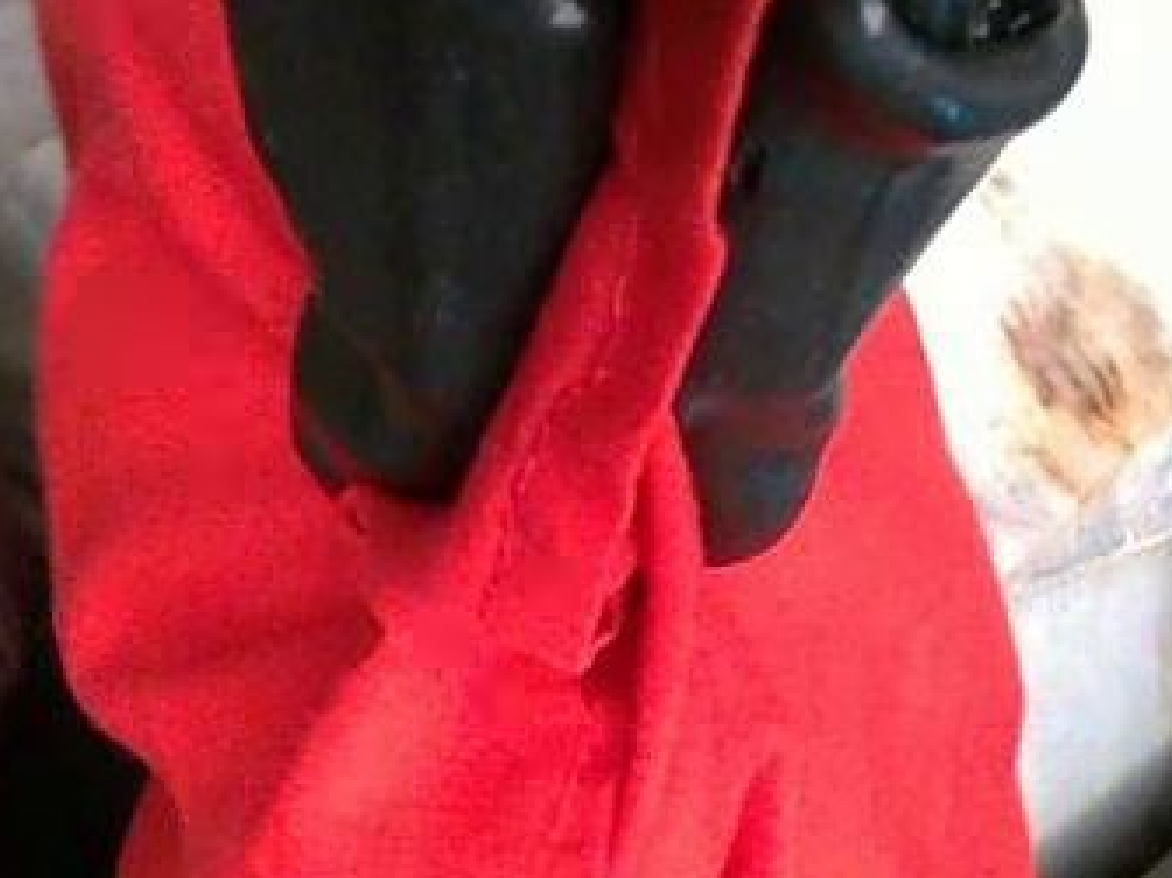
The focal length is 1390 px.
(1) For a two-finger grasp, how wide is the rusty brown stain at (1096, 362)?
1) 11 centimetres
2) 6 centimetres
3) 4 centimetres
4) 2 centimetres
Solution: 1)
(2) Which of the rusty brown stain at (1096, 362) and the red fabric at (613, 855) is the camera farther from?
1) the red fabric
2) the rusty brown stain
Solution: 2)
